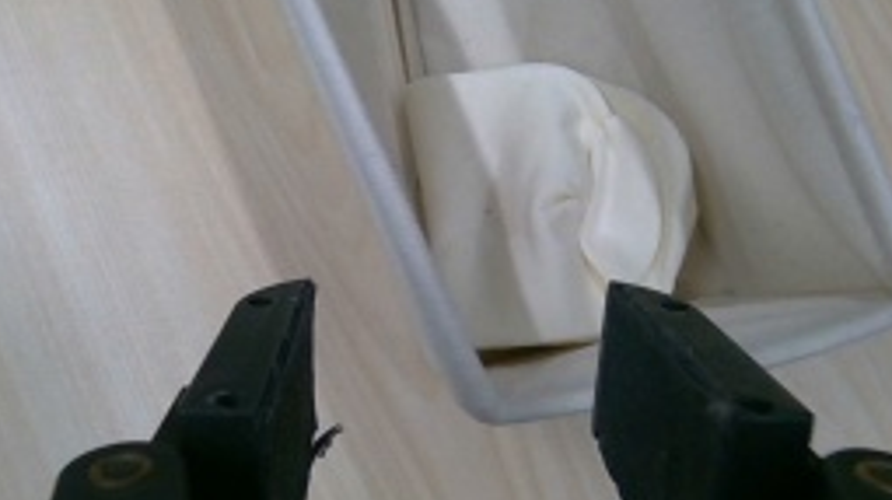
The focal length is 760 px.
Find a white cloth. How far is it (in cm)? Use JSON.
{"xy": [550, 155], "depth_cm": 21.1}
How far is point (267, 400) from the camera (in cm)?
7.6
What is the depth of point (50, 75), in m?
0.264
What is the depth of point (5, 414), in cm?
26.0
